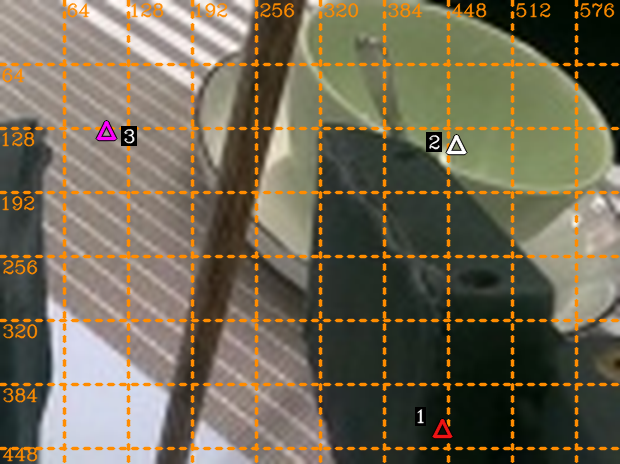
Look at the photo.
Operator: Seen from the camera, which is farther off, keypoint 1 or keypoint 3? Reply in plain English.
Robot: Keypoint 3 lies farther out.
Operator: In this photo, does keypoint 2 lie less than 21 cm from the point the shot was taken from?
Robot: nope
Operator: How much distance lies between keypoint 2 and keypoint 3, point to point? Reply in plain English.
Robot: About 15 cm apart.
